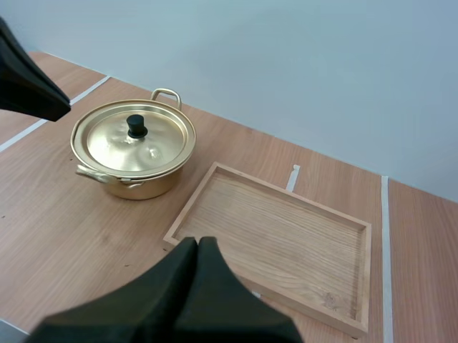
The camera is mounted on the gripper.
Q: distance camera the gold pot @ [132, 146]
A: 37.6 centimeters.
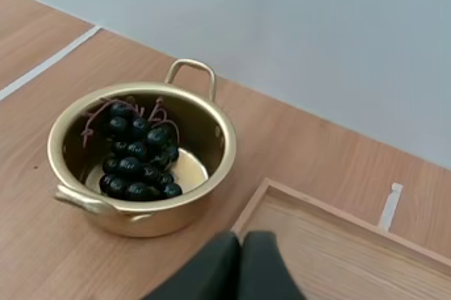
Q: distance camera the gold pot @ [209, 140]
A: 50.6 centimeters.
